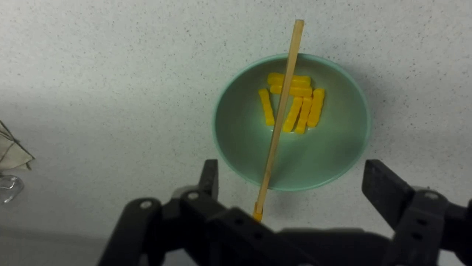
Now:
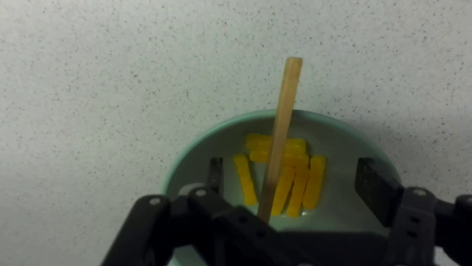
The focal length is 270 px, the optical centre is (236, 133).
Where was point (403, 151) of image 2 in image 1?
[383, 85]
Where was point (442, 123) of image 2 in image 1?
[413, 63]
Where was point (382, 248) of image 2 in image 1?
on the gripper
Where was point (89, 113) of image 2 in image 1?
[154, 60]
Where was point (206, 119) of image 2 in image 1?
[238, 63]
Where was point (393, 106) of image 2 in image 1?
[377, 51]
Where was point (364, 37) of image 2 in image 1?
out of view
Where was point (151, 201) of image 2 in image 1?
on the gripper
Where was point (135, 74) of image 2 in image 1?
[187, 30]
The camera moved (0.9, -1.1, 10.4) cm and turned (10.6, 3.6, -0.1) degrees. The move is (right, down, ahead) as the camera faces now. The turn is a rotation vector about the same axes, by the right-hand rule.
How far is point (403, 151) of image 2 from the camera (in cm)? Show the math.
In image 1: (383, 85)
Lens distortion: small
Corrected for the turn = (383, 85) rotated by (-10.6, -3.6, 0.1) degrees = (360, 136)
Parallax in x = 360 - 403 = -43 px
Pixels from centre = 360 - 236 = 124 px
Depth = (focal length · move right - pixels from centre · move ahead) / parallax = (270 · 0.9 - 124 · 10.4) / (-43) = (243 - 1289.6) / (-43) = -1046.6 / (-43) = 24.3 cm
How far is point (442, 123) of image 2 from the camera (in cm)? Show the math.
In image 1: (413, 63)
Lens distortion: small
Corrected for the turn = (413, 63) rotated by (-10.6, -3.6, 0.1) degrees = (385, 116)
Parallax in x = 385 - 442 = -57 px
Pixels from centre = 385 - 236 = 149 px
Depth = (focal length · move right - pixels from centre · move ahead) / parallax = (270 · 0.9 - 149 · 10.4) / (-57) = (243 - 1549.6) / (-57) = -1306.6 / (-57) = 22.9 cm
